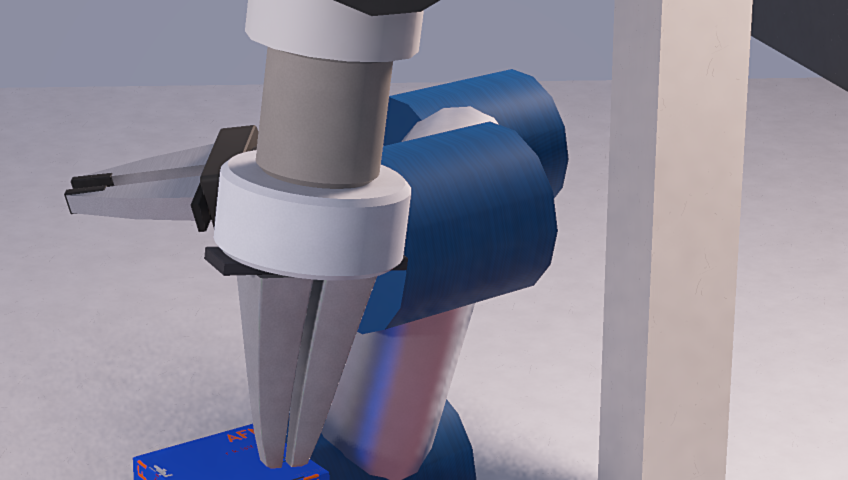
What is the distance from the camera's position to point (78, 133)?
17.518 ft

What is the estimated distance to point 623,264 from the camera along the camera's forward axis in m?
3.248

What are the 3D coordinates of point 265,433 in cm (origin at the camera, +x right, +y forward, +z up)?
(-6.9, 100.5, -8.4)

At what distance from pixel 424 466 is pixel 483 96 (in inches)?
10.84

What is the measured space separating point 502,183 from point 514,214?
0.018 metres

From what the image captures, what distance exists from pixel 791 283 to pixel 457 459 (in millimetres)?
3179

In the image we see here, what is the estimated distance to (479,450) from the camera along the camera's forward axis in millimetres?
3763

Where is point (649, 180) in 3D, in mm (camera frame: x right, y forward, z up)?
(293, 3006, 77)

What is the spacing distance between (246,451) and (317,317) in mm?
247

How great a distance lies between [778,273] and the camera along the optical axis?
4.521 meters

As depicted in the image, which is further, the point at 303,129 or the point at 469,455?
the point at 469,455

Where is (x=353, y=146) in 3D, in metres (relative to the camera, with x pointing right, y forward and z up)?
(-0.029, 0.955, 0.039)

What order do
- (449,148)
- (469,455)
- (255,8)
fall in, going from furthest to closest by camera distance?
1. (469,455)
2. (449,148)
3. (255,8)

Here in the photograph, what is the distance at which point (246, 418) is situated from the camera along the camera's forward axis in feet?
12.710

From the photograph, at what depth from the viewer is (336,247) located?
0.950m

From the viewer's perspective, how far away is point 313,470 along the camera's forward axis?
1.199 meters

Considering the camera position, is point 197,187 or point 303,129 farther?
point 197,187

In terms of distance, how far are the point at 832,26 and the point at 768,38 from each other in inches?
14.26

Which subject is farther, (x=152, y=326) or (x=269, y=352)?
(x=152, y=326)

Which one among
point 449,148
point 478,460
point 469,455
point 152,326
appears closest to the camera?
point 449,148

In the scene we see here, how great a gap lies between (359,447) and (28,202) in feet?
12.008

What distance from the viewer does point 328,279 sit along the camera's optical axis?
3.136 ft

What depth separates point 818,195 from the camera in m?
4.959
